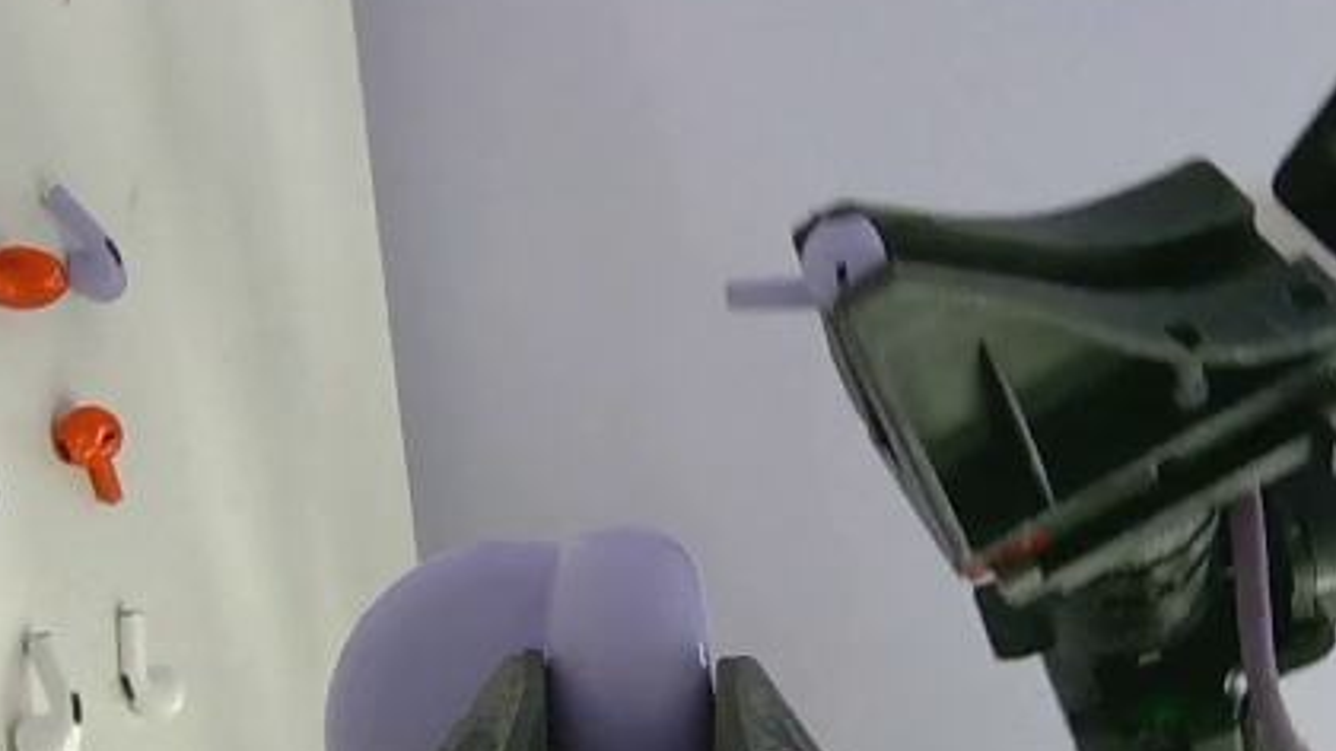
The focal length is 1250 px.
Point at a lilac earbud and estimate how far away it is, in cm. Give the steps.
Position in the image: (97, 262)
Opposite edges: (72, 196), (107, 301)
Apparent size = sqrt((107 - 72)^2 + (301 - 196)^2) = 111 px
True size: about 2.8 cm
Distance = focal length * true size / apparent size = 1250 * 2.8 / 111 = 31.5 cm
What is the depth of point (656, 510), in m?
0.833
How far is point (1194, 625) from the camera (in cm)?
35.9
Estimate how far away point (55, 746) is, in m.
0.275
